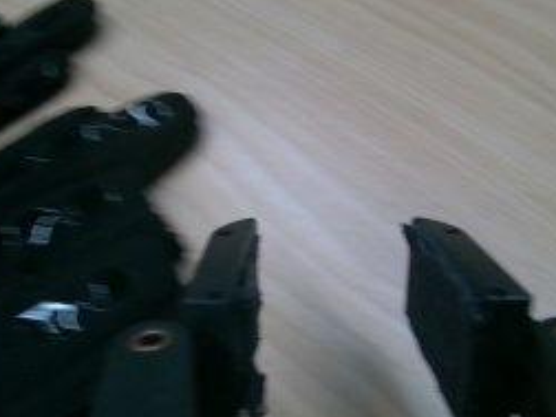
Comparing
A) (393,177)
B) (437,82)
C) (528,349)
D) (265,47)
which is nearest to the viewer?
(528,349)

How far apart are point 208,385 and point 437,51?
164mm

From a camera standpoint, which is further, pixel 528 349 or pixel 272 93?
pixel 272 93

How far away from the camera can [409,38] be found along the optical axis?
0.642ft

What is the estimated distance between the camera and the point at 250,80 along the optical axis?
18.9 centimetres

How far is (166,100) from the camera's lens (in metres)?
0.177

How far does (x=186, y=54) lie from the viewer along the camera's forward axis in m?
0.202

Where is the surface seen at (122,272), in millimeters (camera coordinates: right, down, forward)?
(-46, 19, 141)

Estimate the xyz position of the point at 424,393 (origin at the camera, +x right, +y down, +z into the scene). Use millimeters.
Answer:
(38, 47, 120)

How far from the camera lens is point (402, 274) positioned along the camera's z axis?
139 millimetres

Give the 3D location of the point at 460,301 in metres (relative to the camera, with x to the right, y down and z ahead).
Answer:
(0.028, 0.014, 0.073)

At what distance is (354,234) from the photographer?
147 mm

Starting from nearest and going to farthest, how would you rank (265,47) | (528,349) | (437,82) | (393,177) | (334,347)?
(528,349)
(334,347)
(393,177)
(437,82)
(265,47)

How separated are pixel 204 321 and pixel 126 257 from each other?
80mm

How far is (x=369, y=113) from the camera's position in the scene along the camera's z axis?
174 millimetres

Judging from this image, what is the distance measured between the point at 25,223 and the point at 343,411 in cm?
11.1

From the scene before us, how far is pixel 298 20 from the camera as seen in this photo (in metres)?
0.209

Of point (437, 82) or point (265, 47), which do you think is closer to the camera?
point (437, 82)

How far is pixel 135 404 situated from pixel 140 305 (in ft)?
0.235

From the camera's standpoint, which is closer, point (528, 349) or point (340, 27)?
point (528, 349)

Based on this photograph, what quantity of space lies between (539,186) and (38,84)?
19.2 cm

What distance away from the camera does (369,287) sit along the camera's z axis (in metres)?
0.137
